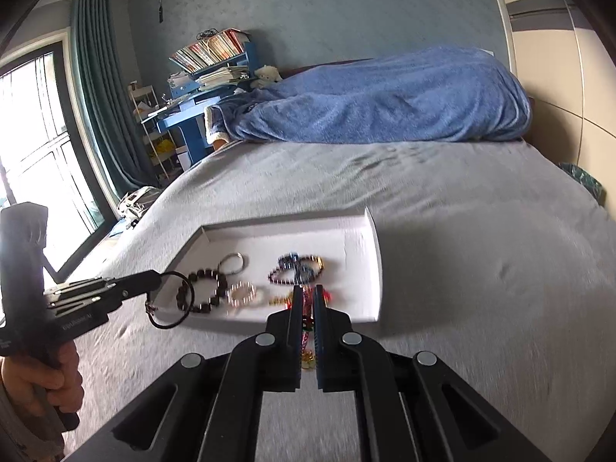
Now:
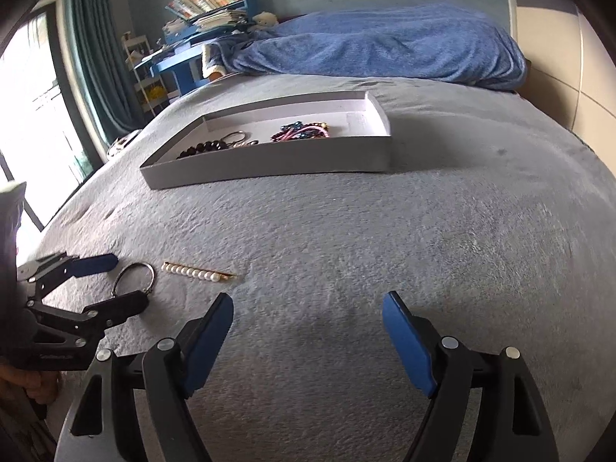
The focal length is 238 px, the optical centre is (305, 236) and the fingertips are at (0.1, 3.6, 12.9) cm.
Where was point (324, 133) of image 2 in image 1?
[319, 277]
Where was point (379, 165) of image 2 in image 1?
[370, 333]
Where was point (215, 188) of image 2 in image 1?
[218, 341]
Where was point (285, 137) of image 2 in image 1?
[281, 276]
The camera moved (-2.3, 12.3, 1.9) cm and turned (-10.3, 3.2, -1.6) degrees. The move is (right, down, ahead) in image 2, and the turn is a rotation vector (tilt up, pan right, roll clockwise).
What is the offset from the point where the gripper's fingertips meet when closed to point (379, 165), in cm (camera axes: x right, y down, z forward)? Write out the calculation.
In image 1: (370, 333)
Lens distortion: too large to triangulate
Depth by eye ≈ 20.6 cm
Right of the camera ≈ 6.9 cm
Down from the camera ≈ -6.5 cm
From the fingertips = (right, down, depth) - fingertips = (6.9, -6.5, 20.6) - (0.1, 3.6, 12.9) = (6.8, -10.1, 7.7) cm
Would the fingertips close on that exact spot? no
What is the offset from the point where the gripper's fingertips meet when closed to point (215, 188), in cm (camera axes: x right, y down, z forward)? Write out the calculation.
In image 1: (218, 341)
Lens distortion: too large to triangulate
Depth by eye ≈ 23.4 cm
Right of the camera ≈ -9.4 cm
Down from the camera ≈ -5.0 cm
From the fingertips = (right, down, depth) - fingertips = (-9.4, -5.0, 23.4) - (0.1, 3.6, 12.9) = (-9.5, -8.6, 10.5) cm
Would the fingertips close on that exact spot? no
